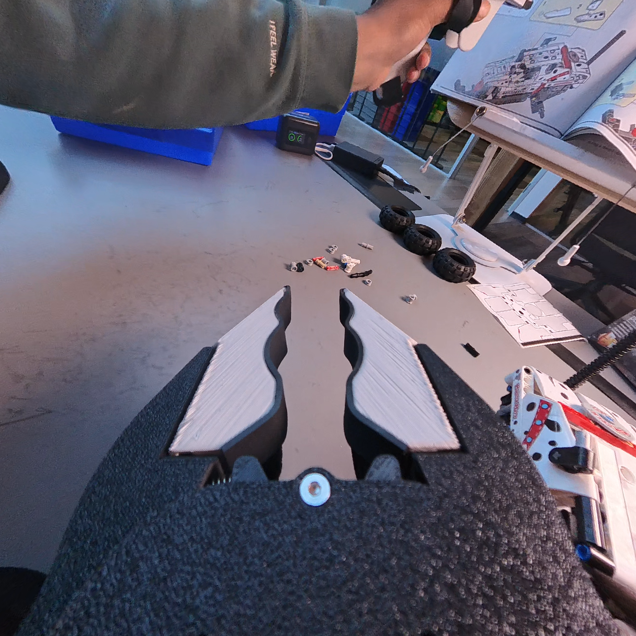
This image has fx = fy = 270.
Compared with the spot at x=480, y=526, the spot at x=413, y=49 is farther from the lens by two hundred forty millimetres.
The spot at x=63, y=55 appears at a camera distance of one hundred ninety millimetres.
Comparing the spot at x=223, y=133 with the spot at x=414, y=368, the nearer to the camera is the spot at x=414, y=368.
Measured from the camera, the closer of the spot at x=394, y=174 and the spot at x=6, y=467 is the spot at x=6, y=467.
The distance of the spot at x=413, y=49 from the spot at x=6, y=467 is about four hundred sixty-eight millimetres.
